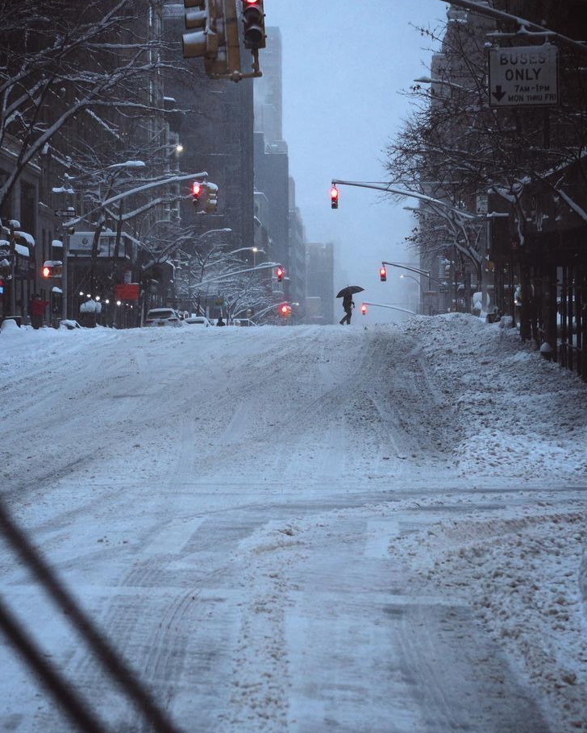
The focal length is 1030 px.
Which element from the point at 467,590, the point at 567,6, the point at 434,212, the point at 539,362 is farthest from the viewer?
the point at 434,212

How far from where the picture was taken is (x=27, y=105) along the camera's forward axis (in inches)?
1670

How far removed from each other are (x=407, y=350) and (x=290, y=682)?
22743 millimetres

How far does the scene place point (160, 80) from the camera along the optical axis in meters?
41.9

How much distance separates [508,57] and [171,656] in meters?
11.5

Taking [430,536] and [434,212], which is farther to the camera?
[434,212]

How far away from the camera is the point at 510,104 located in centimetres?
1486

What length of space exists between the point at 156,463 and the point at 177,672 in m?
8.67

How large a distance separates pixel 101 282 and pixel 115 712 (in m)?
68.1

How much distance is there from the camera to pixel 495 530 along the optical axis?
9841 millimetres

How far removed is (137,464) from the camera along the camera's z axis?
14.3 meters

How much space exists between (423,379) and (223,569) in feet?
49.8

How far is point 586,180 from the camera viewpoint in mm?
19048

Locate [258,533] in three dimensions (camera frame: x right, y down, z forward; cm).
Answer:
(-34, 162, 993)

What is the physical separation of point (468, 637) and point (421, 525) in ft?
11.9

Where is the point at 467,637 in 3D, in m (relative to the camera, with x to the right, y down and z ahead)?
(1.13, 1.76, 6.67)

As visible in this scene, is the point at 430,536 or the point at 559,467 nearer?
the point at 430,536

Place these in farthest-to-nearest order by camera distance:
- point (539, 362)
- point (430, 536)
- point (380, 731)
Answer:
point (539, 362)
point (430, 536)
point (380, 731)

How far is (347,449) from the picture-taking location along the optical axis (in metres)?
15.6

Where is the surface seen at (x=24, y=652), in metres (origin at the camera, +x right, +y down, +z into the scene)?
(-1.63, 1.73, 6.14)

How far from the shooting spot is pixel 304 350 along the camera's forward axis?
27691mm

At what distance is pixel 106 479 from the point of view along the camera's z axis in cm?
1308

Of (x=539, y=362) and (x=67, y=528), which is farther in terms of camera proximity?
(x=539, y=362)
